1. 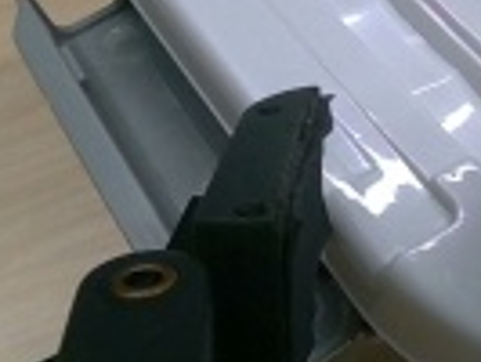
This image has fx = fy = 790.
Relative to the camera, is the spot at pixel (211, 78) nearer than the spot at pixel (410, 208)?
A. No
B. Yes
A.
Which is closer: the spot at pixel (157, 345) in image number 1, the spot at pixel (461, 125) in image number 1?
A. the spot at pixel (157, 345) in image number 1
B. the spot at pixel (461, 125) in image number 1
A.
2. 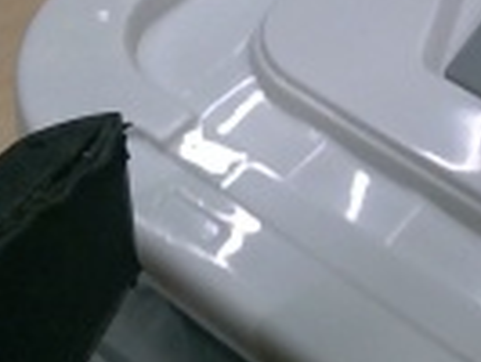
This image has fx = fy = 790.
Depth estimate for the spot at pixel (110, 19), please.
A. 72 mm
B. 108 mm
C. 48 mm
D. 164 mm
D.
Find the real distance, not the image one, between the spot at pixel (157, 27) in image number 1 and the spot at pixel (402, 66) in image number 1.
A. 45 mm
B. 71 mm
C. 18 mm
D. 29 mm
A.
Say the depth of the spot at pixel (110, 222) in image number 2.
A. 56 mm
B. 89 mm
B.
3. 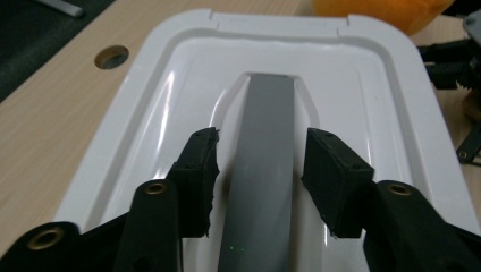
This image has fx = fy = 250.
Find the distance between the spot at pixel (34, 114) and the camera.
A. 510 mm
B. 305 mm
B.
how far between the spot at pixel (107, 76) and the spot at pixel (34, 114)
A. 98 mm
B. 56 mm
A.
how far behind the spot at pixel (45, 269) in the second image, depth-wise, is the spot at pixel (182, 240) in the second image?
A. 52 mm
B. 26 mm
A.
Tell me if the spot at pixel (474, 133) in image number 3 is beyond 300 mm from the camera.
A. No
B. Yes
A.
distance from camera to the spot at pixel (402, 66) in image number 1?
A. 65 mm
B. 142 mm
B.
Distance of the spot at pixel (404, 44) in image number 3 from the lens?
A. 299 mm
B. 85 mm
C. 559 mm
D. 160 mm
D.
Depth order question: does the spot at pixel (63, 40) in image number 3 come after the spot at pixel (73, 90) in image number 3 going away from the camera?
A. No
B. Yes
B.
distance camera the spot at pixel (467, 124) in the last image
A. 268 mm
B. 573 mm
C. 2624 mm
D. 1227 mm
A.
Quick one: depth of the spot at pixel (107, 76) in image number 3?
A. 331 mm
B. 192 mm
A.
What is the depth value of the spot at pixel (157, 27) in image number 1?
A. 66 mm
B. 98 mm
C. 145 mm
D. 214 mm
C.
